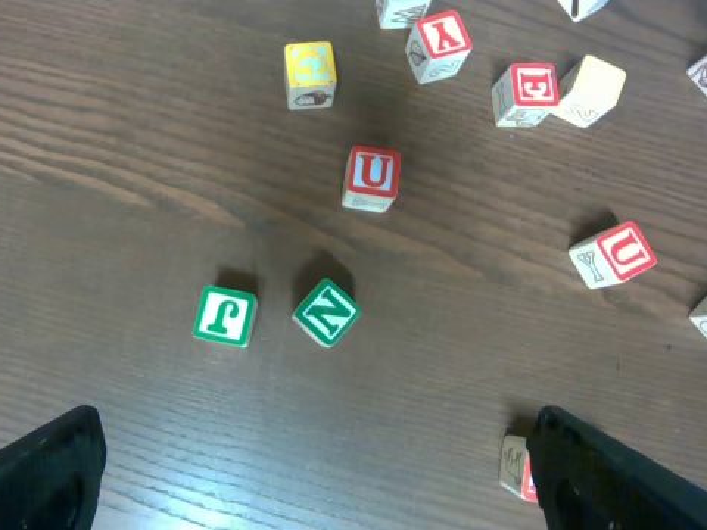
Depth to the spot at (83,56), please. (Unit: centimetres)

approximately 30.9 centimetres

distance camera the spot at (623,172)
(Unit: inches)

approximately 13.8 inches

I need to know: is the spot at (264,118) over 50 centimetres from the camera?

nope

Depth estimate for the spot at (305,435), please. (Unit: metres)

approximately 0.287 metres

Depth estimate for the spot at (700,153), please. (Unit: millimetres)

approximately 361 millimetres

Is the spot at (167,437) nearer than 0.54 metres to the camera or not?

yep

